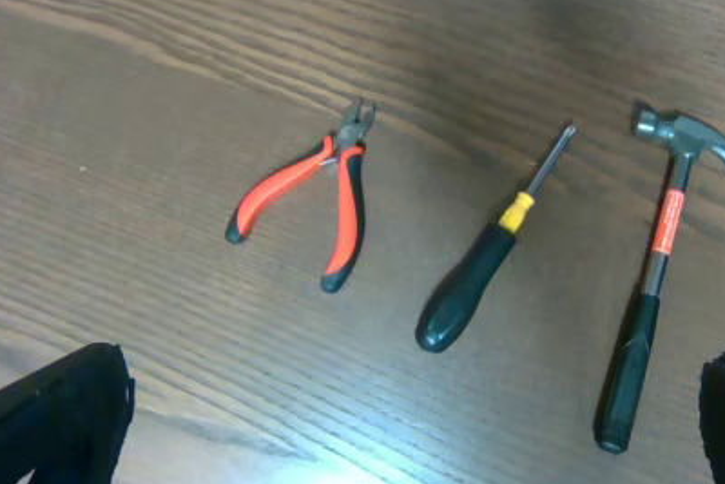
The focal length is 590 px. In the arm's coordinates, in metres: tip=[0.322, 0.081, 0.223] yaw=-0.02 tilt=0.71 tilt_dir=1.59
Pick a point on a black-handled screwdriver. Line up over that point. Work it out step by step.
Black-handled screwdriver: at (452, 307)
Spot straight below the gripper: (427, 344)
Offset right in the image ≈ 0.013 m
Offset up in the image ≈ 0.019 m
Image right, in the arm's axes = (cos(yaw), sin(yaw)) = (cos(-0.02), sin(-0.02)) = (1.000, -0.020)
Image up, in the arm's axes = (-sin(yaw), cos(yaw)) = (0.020, 1.000)
Move = offset right * image right + offset up * image up = 0.013 * (1.000, -0.020) + 0.019 * (0.020, 1.000) = (0.013, 0.019) m
Goal = tip + move = (0.322, 0.081) + (0.013, 0.019) = (0.335, 0.100) m
Distance to move = sqrt(0.013^2 + 0.019^2) = 0.023 m
Lined up to begin with (within 0.02 m)? 0.023 >= 0.02, so no
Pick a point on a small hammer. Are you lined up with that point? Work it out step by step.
Small hammer: at (689, 136)
Spot straight below the gripper: (427, 344)
Offset right in the image ≈ 0.148 m
Offset up in the image ≈ 0.113 m
Image right, in the arm's axes = (cos(yaw), sin(yaw)) = (cos(-0.02), sin(-0.02)) = (1.000, -0.020)
Image up, in the arm's axes = (-sin(yaw), cos(yaw)) = (0.020, 1.000)
Move = offset right * image right + offset up * image up = 0.148 * (1.000, -0.020) + 0.113 * (0.020, 1.000) = (0.150, 0.110) m
Goal = tip + move = (0.322, 0.081) + (0.150, 0.110) = (0.472, 0.191) m
Distance to move = sqrt(0.150^2 + 0.110^2) = 0.186 m
Lined up (within 0.02 m)? 0.186 >= 0.02, so no
